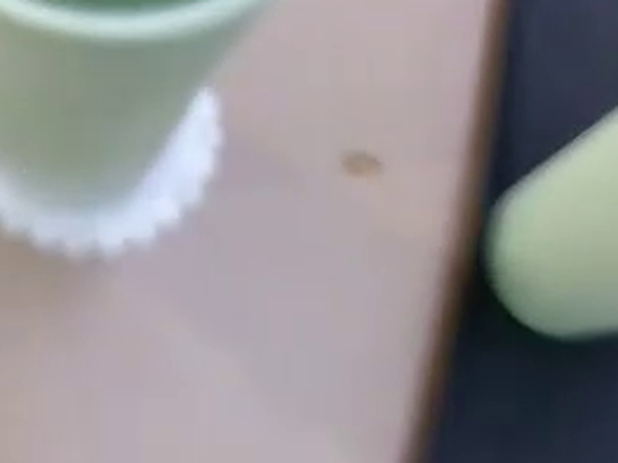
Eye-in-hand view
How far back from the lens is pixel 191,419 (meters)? About 0.295 meters from the camera.
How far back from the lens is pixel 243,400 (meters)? About 0.303 meters from the camera.
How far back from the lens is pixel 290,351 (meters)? About 0.313 meters from the camera.
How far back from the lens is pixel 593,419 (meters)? About 0.348 meters from the camera.
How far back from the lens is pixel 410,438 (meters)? About 0.320 meters from the camera.
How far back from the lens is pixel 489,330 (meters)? About 0.340 meters from the camera.
